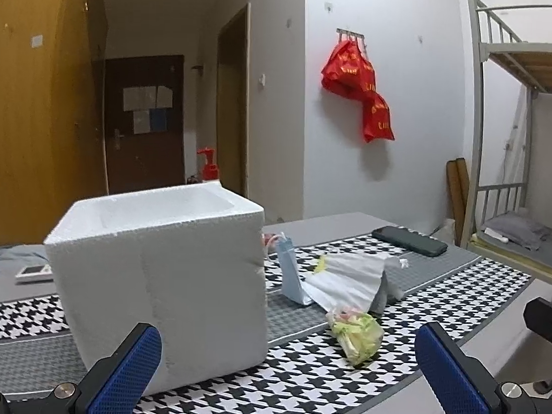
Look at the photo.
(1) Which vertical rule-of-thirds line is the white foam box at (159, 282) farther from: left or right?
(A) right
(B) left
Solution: A
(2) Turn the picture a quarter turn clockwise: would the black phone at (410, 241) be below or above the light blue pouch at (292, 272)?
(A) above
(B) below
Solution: B
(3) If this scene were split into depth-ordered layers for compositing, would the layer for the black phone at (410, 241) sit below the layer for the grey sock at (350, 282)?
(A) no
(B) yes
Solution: B
